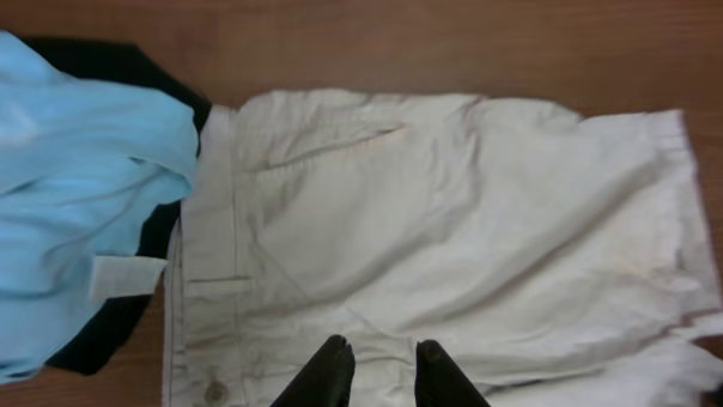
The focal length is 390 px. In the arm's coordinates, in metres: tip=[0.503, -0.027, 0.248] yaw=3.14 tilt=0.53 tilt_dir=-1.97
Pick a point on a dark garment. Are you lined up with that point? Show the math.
Dark garment: pixel (89, 59)
Spot straight below the gripper: (319, 261)
Offset right in the picture ~ -0.149 m
Offset up in the picture ~ 0.134 m
Picture right, in the arm's axes = (cos(yaw), sin(yaw)) = (cos(3.14), sin(3.14)) = (-1.000, 0.002)
Picture up, in the arm's axes = (-sin(yaw), cos(yaw)) = (-0.002, -1.000)
Move = offset right * picture right + offset up * picture up = -0.149 * (-1.000, 0.002) + 0.134 * (-0.002, -1.000) = (0.149, -0.134) m
Target = tip + move = (0.503, -0.027) + (0.149, -0.134) = (0.652, -0.161) m
Distance to move = sqrt(0.149**2 + (-0.134)**2) = 0.200 m
Lined up (within 0.02 m)? 0.200 >= 0.02, so no
